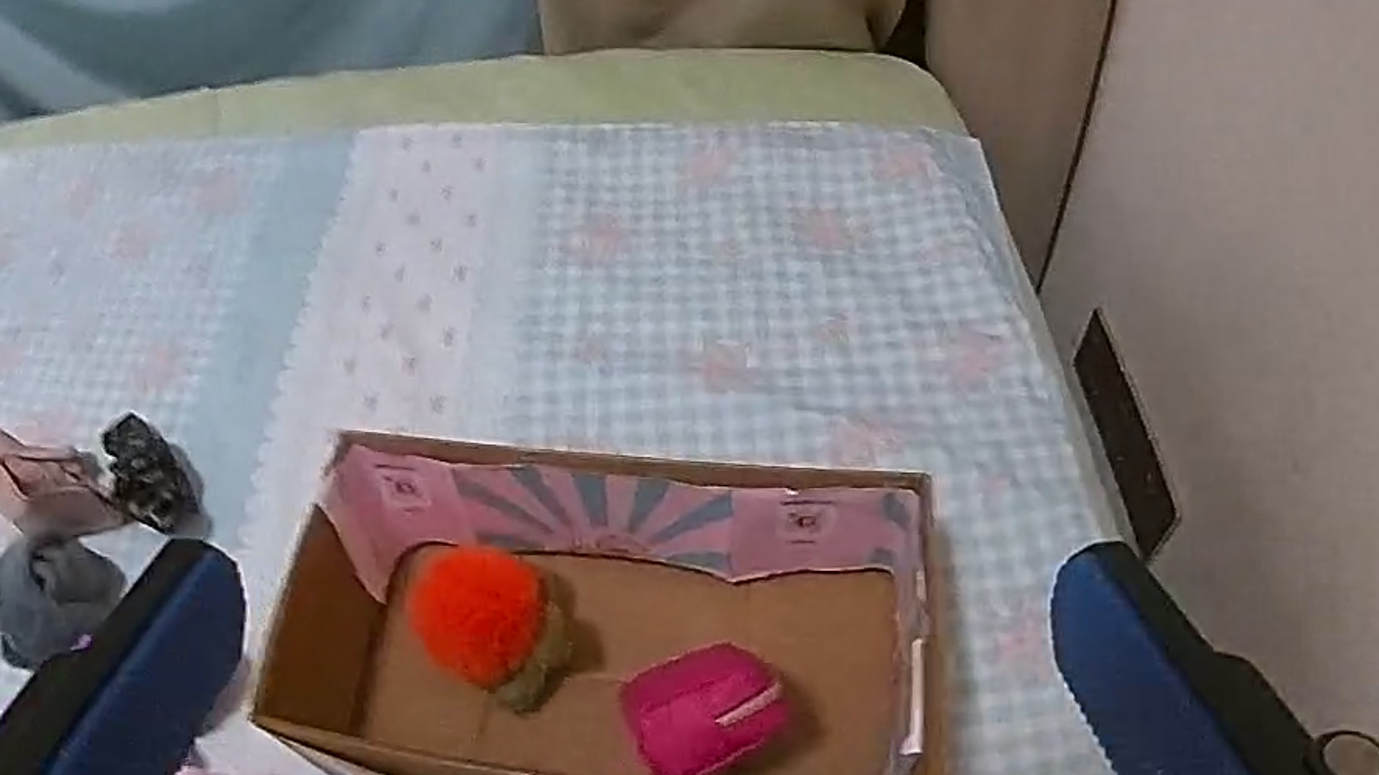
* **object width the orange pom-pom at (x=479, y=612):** 9.4 cm
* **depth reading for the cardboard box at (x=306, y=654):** 43.8 cm
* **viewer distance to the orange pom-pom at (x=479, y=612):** 46.4 cm
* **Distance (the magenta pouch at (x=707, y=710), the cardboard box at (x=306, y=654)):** 20.5 cm
